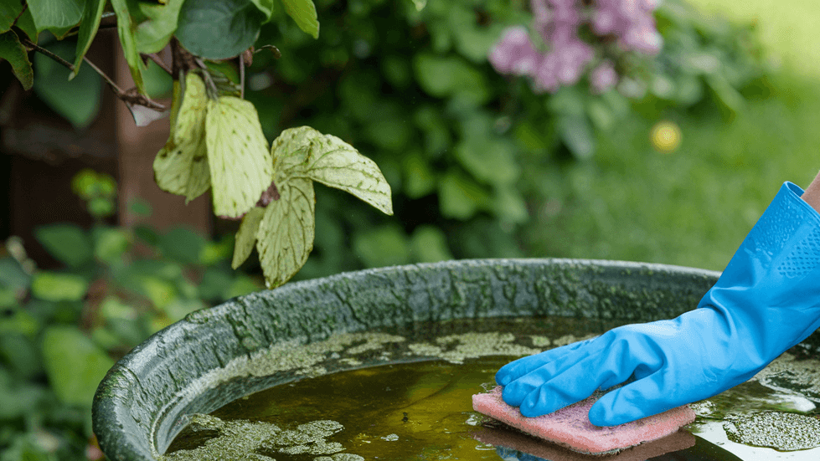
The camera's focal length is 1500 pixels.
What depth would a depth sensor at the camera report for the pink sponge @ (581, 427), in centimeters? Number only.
92.1
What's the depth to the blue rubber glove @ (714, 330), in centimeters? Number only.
96.6
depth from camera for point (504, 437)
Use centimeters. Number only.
93.6
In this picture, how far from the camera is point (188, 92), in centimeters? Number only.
86.2
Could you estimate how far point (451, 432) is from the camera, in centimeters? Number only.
94.0
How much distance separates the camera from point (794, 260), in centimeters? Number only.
95.7
